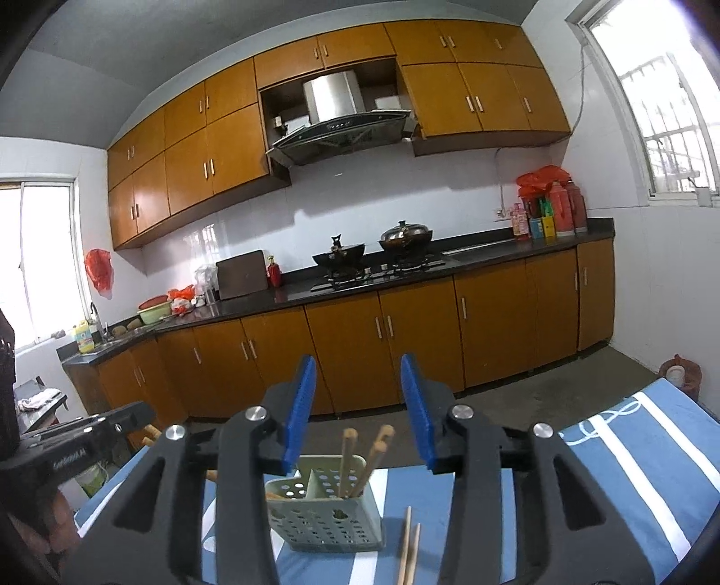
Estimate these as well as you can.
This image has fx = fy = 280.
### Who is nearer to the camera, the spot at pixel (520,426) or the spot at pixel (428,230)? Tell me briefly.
the spot at pixel (520,426)

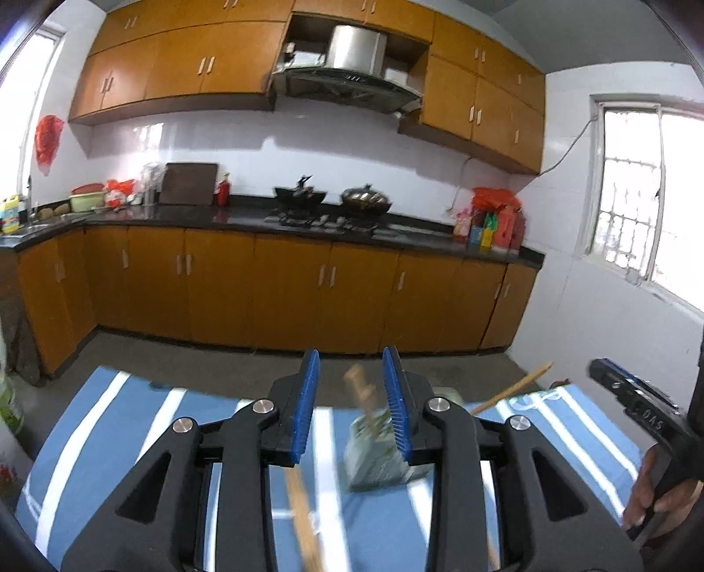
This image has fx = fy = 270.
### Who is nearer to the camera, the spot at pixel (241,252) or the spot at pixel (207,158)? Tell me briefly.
the spot at pixel (241,252)

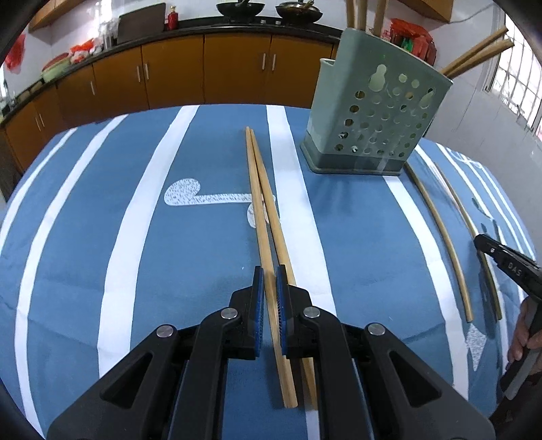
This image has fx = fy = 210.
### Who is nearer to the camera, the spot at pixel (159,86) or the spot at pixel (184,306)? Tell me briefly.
the spot at pixel (184,306)

